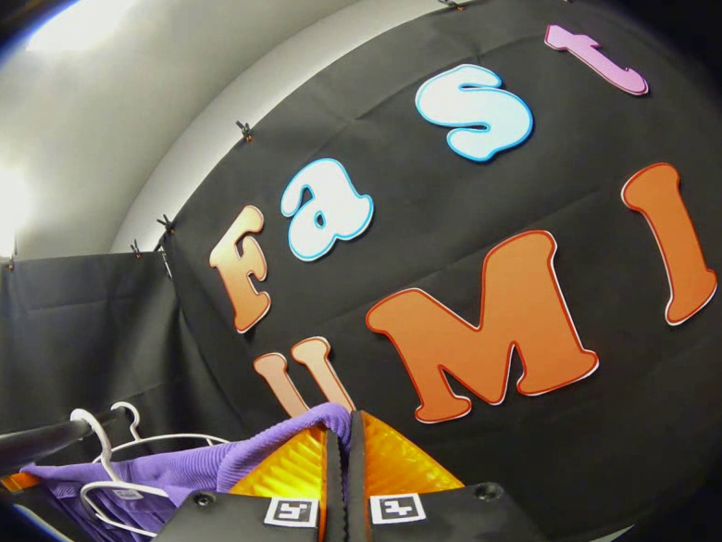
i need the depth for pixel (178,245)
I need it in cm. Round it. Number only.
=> 98
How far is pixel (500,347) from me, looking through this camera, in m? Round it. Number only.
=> 0.44
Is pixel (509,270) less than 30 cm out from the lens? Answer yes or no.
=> No.
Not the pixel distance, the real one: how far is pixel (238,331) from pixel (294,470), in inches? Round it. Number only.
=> 31
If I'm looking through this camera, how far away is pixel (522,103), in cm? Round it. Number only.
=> 42
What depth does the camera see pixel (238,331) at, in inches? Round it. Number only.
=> 31
